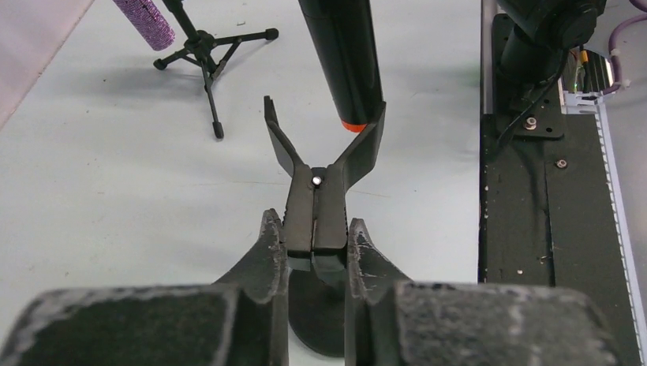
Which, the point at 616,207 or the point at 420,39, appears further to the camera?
the point at 420,39

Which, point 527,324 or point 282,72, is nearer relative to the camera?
point 527,324

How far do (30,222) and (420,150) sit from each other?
50.8cm

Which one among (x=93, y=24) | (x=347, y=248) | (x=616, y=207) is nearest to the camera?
(x=347, y=248)

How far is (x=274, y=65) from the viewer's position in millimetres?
500

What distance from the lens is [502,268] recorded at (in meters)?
0.325

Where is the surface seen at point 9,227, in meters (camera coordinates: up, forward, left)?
(-0.058, 0.447, 0.411)

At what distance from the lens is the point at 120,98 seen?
523 mm

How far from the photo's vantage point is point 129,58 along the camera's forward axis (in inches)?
22.12

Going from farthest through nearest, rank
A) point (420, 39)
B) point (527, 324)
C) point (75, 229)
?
point (420, 39) → point (75, 229) → point (527, 324)

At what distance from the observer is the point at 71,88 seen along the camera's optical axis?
55.2 cm

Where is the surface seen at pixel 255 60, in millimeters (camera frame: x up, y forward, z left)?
(185, 511, 103)

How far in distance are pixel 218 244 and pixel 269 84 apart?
0.237m

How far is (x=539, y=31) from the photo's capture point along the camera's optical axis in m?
0.312

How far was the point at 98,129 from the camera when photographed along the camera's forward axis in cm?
50.0

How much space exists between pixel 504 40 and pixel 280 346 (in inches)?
19.68

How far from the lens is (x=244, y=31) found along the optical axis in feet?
1.785

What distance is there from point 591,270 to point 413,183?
0.599ft

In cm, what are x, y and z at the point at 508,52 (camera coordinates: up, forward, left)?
(15.1, 38.6, -21.4)

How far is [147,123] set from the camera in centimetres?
49.0

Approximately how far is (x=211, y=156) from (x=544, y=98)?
1.356 feet

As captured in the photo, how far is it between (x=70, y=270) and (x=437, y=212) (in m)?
0.431
